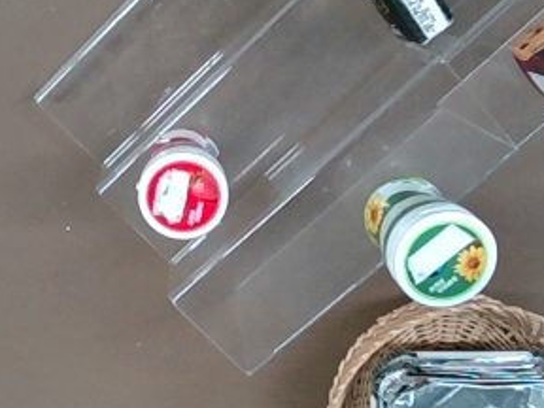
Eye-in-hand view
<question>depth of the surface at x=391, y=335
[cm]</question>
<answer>62.4</answer>
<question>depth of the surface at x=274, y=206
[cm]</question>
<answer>59.0</answer>
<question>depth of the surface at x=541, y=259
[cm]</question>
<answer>65.3</answer>
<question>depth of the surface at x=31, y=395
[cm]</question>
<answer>64.7</answer>
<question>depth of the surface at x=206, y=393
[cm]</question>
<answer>66.3</answer>
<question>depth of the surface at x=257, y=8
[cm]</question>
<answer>57.3</answer>
